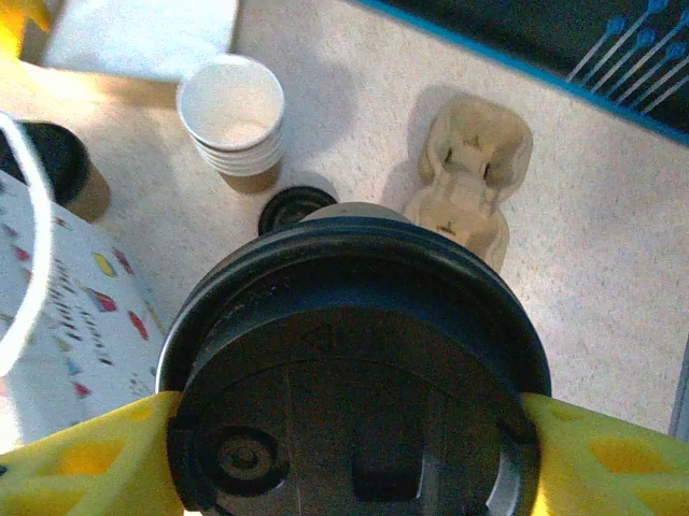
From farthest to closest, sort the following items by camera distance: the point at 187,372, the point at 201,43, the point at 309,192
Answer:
1. the point at 201,43
2. the point at 309,192
3. the point at 187,372

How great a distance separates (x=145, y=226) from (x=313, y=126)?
22.6cm

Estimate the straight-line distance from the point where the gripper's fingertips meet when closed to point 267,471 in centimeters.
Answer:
2.1

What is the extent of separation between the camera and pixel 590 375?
0.464 meters

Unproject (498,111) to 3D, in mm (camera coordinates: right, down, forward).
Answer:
(162, -160, 444)

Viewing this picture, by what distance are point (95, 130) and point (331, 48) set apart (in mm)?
303

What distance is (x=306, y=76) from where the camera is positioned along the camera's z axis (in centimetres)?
52.6

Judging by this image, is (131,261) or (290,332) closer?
(290,332)

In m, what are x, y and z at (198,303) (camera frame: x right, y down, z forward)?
(-0.030, 0.009, 0.087)

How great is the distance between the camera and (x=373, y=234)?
0.265 feet

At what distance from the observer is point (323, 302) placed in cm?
7.3

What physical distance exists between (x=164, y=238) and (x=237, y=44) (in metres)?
0.262

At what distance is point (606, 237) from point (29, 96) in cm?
70.8

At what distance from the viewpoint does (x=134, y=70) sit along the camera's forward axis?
1.611 feet

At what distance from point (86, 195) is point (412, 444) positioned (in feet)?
1.392

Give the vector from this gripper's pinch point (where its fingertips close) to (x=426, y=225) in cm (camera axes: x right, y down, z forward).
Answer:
(8.1, -7.3, 34.0)

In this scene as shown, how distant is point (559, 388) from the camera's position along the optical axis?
1.502ft

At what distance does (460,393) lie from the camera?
7.5 cm

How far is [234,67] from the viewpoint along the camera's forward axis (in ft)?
1.200

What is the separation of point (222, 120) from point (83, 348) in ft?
0.851

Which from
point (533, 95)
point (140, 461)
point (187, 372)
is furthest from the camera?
point (533, 95)

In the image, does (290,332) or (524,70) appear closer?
(290,332)

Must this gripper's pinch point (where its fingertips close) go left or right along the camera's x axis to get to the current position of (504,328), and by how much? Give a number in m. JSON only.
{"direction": "right", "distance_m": 0.032}

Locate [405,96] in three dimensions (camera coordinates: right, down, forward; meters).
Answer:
(0.075, -0.210, 0.531)

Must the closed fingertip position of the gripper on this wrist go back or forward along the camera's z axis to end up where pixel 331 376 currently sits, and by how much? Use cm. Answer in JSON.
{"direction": "back", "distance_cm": 1.8}

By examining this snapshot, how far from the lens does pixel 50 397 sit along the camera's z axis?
19.6cm

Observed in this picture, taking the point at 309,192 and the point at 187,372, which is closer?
the point at 187,372
